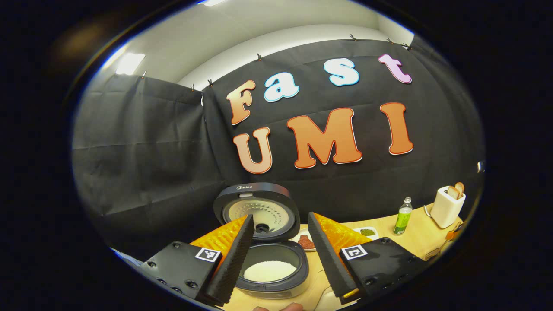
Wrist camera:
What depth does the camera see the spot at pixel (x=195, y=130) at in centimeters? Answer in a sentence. The z-distance from the camera to the spot at pixel (x=195, y=130) is 95.1 cm.
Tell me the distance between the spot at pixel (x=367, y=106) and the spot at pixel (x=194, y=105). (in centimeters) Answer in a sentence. The direct distance between the spot at pixel (x=367, y=106) and the spot at pixel (x=194, y=105) works out to 129.2 cm.
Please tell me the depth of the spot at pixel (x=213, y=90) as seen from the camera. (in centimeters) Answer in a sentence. The spot at pixel (x=213, y=90) sits 103.6 cm from the camera.
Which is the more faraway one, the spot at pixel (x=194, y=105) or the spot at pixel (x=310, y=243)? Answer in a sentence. Of the spot at pixel (x=194, y=105) and the spot at pixel (x=310, y=243), the more remote from the camera is the spot at pixel (x=194, y=105).
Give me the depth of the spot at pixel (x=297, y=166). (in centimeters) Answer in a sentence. Seen from the camera, the spot at pixel (x=297, y=166) lies at a depth of 71.9 cm.
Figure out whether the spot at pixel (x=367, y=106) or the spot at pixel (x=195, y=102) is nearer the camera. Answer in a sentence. Of the spot at pixel (x=195, y=102) and the spot at pixel (x=367, y=106), the camera is closer to the spot at pixel (x=367, y=106).
